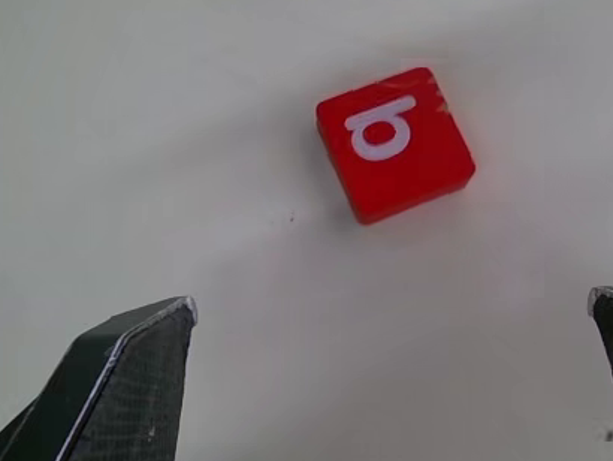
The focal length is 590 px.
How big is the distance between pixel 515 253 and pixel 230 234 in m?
0.071

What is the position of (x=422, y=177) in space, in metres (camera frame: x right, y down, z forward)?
(0.027, -0.012, 0.139)

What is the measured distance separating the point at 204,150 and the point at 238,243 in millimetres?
27

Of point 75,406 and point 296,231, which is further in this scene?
point 296,231

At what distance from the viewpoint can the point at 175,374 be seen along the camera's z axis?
0.093m

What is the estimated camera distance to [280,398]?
0.134 metres

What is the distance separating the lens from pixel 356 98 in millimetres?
146

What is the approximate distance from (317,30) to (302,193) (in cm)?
4.7

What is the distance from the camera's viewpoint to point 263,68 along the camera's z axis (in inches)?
6.39

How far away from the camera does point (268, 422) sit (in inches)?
5.12

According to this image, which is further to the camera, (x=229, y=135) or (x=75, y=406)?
(x=229, y=135)

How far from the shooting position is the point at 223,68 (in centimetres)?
16.3

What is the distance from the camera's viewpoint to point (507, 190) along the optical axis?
147mm

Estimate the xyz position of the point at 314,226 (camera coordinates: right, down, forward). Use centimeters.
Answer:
(0.2, -0.1, 14.9)

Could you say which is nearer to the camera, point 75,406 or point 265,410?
point 75,406

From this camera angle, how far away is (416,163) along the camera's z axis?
14.0 centimetres

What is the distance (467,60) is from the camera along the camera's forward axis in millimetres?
157

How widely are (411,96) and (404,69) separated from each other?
0.055ft

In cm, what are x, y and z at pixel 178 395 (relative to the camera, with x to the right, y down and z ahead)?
(-2.0, 2.6, 9.3)

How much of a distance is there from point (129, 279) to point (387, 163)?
0.229 ft

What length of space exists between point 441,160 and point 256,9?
6.9 centimetres
